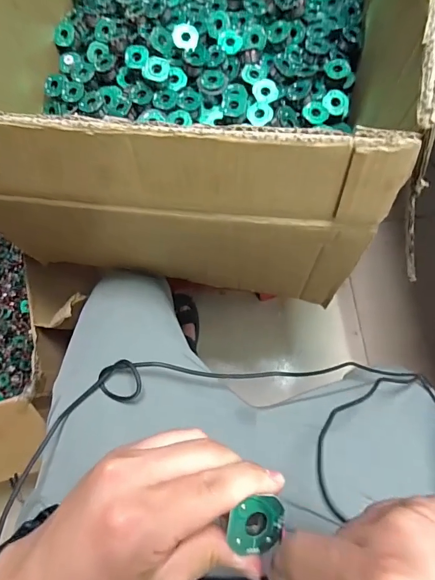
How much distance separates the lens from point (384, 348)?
1021 mm

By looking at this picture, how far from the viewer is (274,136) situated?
277 millimetres

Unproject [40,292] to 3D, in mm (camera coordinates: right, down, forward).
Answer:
(-279, 3, 612)

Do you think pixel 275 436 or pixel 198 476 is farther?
pixel 275 436

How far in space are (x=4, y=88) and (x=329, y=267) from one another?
0.46 meters

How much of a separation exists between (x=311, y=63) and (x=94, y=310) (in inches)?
17.25

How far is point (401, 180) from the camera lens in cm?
28.6

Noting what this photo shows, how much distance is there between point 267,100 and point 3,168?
32.6 cm

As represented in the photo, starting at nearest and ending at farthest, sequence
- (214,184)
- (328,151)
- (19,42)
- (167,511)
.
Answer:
(167,511) < (328,151) < (214,184) < (19,42)

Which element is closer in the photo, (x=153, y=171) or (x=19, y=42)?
(x=153, y=171)

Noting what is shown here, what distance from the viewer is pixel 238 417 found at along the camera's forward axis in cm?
46.0

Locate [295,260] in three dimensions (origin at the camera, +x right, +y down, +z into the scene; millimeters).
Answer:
(85, -32, 421)

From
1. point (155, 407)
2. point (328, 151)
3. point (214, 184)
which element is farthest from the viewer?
point (155, 407)

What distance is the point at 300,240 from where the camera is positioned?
14.71 inches

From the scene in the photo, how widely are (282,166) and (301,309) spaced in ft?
2.60

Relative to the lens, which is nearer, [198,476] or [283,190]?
[198,476]

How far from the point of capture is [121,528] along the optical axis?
6.70 inches

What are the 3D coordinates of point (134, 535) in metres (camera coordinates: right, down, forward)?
(-0.036, 0.107, 0.170)

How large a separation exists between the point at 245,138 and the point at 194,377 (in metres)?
0.28

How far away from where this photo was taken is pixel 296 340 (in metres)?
1.05

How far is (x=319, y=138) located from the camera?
0.27m

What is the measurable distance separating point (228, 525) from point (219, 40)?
550 millimetres

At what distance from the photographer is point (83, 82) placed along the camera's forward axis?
525mm
